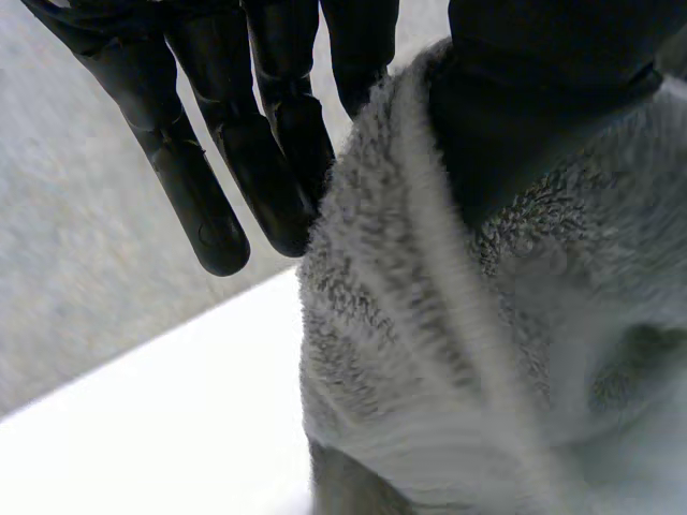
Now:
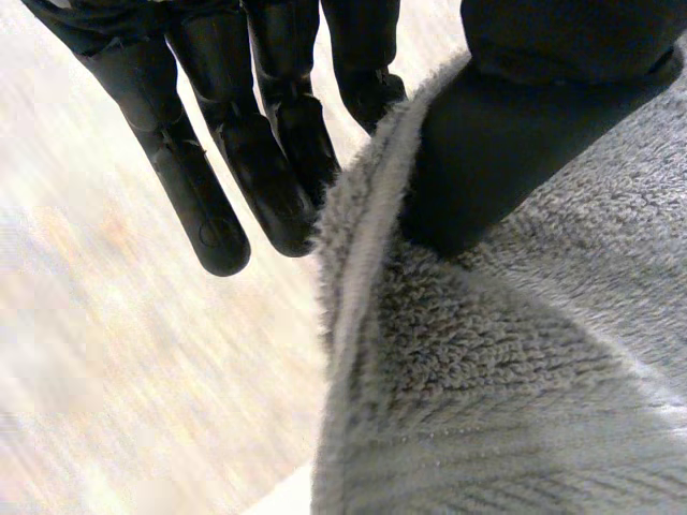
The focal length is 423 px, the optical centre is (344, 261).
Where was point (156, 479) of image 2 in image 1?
out of view
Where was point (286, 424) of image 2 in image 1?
[63, 315]
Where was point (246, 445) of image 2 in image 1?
[14, 329]
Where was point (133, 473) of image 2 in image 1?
out of view
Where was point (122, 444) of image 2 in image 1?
out of view
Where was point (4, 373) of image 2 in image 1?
out of view
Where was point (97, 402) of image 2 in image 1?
out of view
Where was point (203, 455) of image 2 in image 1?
out of view
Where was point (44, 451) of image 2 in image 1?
out of view
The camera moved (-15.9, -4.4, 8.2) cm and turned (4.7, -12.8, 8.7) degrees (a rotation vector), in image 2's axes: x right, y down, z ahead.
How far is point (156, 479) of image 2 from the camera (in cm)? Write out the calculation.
Match in image 1: out of view, so can't triangulate
Depth by eye ~ 51.2 cm
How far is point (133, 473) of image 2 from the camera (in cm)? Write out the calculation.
Match in image 1: out of view, so can't triangulate
Depth by eye ~ 50.4 cm
